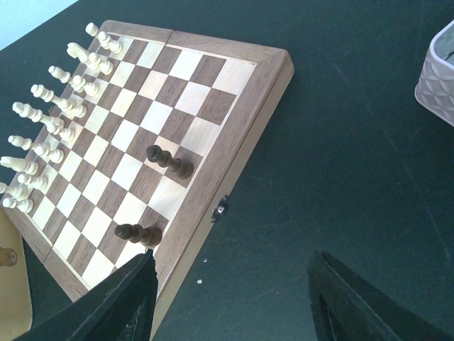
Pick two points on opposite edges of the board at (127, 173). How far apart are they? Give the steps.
Actual size ≈ 28.7 cm
Edge pixels: (65, 291), (202, 35)
Size in the image = √((202 − 65)² + (291 − 35)²) = 290 px
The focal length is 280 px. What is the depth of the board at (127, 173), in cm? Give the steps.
Depth = focal length × actual size ÷ size in the image = 280 × 28.7 ÷ 290 = 27.7 cm
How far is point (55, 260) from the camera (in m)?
0.283
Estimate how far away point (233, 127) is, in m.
0.235
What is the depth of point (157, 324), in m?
0.236
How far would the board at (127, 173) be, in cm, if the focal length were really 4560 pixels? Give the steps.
Depth = focal length × actual size ÷ size in the image = 4560 × 28.7 ÷ 290 = 451.3 cm
